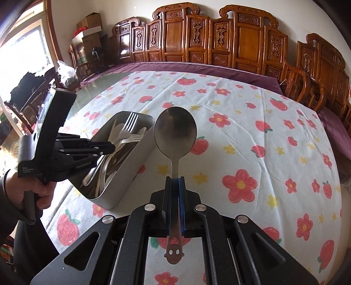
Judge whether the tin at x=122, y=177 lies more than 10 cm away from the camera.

Yes.

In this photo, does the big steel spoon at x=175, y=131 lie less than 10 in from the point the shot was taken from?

Yes.

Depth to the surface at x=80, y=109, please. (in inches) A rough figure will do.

19 in.

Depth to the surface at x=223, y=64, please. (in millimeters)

963 mm.

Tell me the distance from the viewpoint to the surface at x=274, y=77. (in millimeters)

784 mm.

